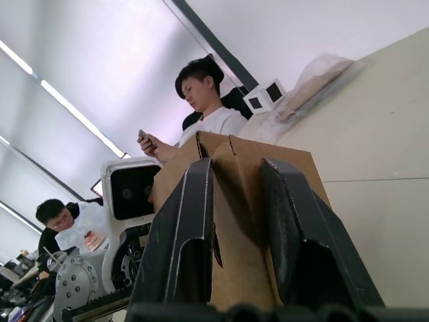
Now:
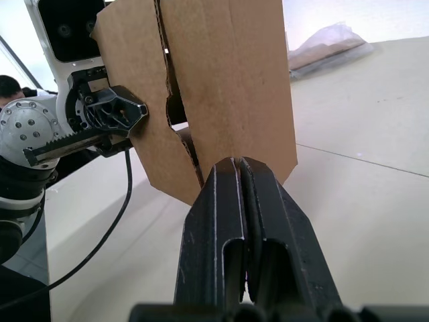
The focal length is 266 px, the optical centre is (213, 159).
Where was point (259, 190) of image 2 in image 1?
on the gripper
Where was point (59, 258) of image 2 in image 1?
out of view
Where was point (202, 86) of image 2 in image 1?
moved
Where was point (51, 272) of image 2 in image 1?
out of view
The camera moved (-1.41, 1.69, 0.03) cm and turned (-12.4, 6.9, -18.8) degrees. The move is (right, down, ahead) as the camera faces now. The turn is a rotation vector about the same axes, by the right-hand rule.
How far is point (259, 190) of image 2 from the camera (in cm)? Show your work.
Match in image 1: it moves with the camera, so can't triangulate
Estimated depth ≈ 7.0 cm
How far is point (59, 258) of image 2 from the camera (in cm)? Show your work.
Match in image 1: out of view, so can't triangulate
Estimated depth ≈ 41.9 cm
